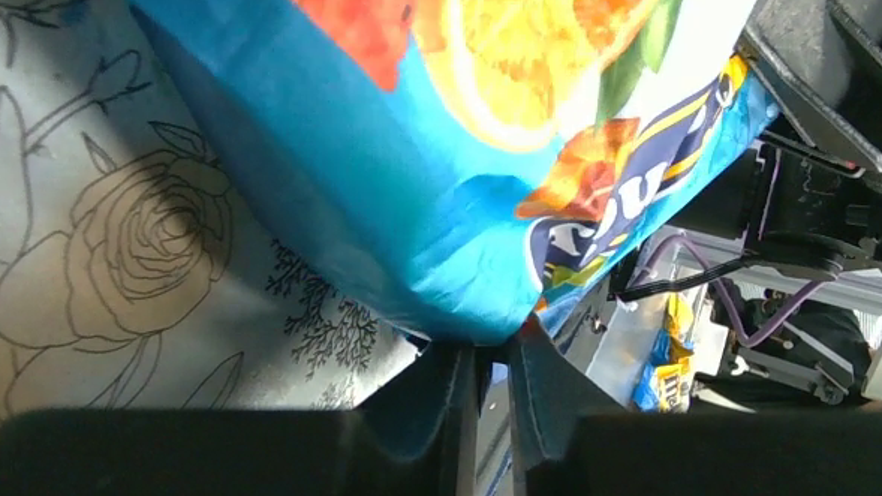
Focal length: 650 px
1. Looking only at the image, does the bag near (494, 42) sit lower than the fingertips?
no
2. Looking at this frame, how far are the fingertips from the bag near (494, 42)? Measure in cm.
around 8.1 centimetres
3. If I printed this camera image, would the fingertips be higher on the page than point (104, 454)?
yes
